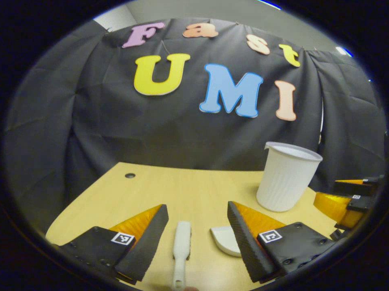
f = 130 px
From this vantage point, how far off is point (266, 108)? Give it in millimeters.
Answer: 664
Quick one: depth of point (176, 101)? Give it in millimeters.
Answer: 666
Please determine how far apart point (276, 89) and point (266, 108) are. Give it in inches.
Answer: 7.5
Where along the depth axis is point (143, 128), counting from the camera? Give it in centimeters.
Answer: 68.9
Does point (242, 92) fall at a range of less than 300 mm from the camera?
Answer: No
